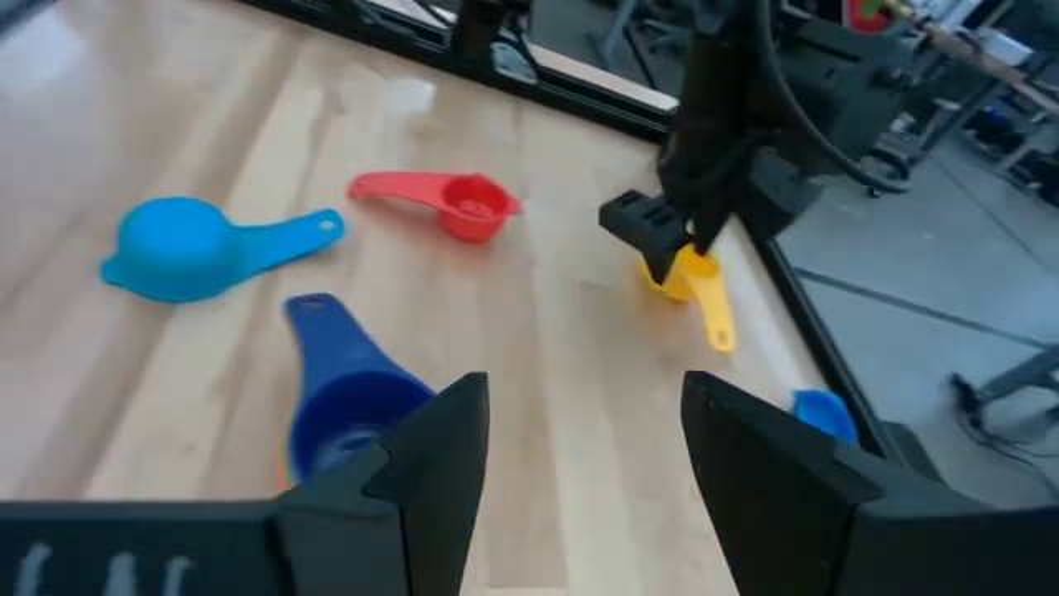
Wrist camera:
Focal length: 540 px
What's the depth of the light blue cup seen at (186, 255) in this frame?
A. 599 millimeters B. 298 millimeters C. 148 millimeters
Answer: B
